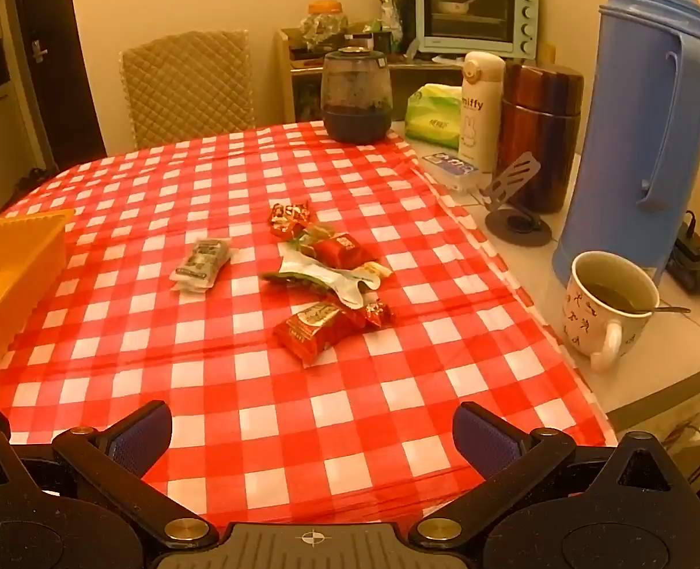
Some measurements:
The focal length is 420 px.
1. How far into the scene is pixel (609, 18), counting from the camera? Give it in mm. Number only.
281
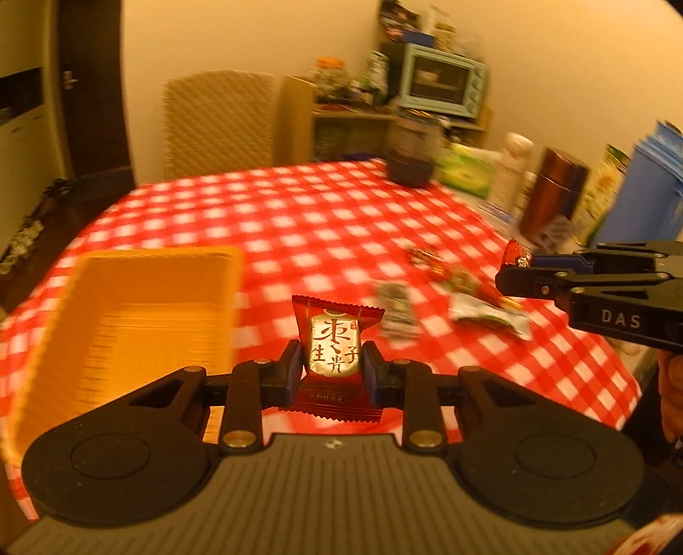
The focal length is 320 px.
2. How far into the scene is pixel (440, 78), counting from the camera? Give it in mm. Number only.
1208
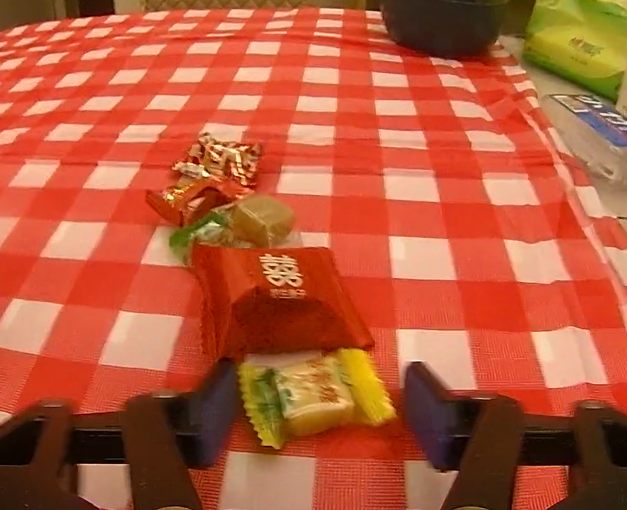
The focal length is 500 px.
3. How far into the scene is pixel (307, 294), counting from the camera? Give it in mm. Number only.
173
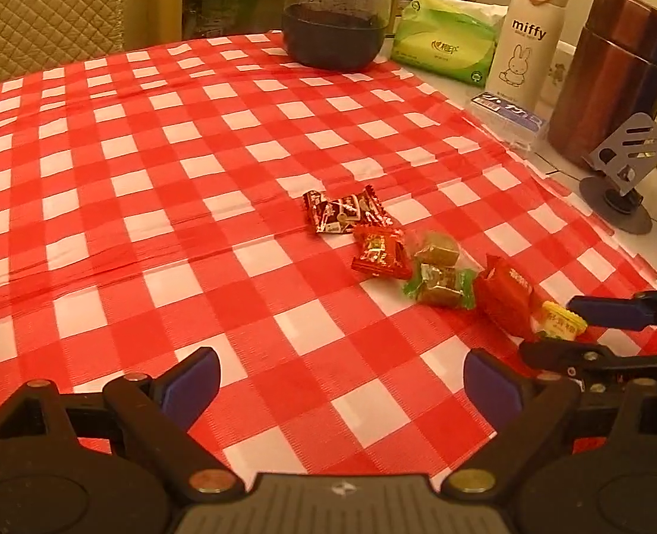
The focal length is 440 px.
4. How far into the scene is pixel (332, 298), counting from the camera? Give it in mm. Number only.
245
